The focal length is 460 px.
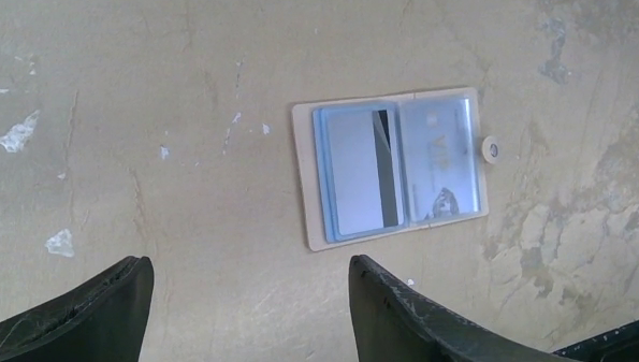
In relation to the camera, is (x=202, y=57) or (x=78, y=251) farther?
(x=202, y=57)

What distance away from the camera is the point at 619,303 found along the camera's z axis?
1.509ft

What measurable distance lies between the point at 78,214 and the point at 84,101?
70 mm

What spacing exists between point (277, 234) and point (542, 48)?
28.6 cm

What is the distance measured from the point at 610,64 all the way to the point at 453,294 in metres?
0.263

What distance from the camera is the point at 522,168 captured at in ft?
1.351

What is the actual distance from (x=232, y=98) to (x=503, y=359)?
0.267 meters

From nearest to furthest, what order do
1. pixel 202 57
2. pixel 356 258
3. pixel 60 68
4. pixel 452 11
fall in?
pixel 356 258, pixel 60 68, pixel 202 57, pixel 452 11

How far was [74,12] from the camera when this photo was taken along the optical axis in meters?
0.270

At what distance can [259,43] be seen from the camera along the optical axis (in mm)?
318

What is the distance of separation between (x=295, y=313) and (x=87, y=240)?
0.494 feet

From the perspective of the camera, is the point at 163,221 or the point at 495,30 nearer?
the point at 163,221

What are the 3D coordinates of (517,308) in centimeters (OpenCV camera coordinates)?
(16.8, 11.0, 41.1)

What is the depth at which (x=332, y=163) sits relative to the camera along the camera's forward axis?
0.336m

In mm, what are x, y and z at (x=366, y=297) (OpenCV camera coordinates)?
(12, 31, 123)

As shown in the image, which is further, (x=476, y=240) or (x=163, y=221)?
(x=476, y=240)

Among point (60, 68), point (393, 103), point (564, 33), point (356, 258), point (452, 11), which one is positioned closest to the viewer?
point (356, 258)

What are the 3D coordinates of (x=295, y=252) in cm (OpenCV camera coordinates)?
(-1.8, 5.1, 32.9)

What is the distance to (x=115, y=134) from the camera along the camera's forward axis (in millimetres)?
280

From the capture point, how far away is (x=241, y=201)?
31.3 cm

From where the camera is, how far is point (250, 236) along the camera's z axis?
1.037 ft

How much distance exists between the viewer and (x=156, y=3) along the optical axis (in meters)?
0.290

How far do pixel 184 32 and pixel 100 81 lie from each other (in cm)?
6.3
